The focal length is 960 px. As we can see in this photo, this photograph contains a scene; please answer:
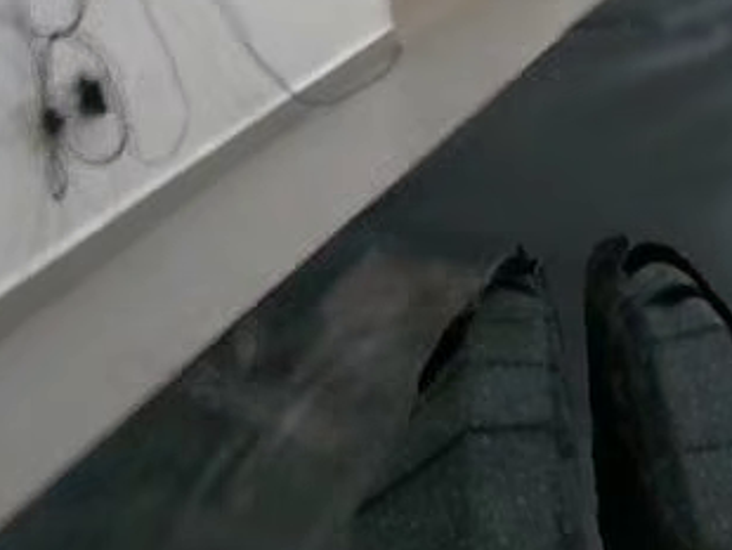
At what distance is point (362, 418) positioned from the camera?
24.3cm

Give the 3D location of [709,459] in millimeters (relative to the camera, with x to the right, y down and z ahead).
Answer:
(23, 12, 64)

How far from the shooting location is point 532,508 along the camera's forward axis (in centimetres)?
6.3

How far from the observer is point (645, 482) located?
0.219 ft

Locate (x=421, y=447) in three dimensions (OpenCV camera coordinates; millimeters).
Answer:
(4, 12, 72)

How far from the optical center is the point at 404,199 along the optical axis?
0.347 meters

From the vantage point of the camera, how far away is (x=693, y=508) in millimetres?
61

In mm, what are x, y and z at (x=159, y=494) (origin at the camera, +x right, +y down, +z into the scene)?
(-45, 48, 231)

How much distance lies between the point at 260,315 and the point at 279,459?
2.50 inches

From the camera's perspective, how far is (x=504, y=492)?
64mm

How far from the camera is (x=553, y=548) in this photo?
0.200 ft

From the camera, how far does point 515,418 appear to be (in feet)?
0.227

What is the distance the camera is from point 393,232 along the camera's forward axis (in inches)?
12.80

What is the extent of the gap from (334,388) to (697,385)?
188 millimetres
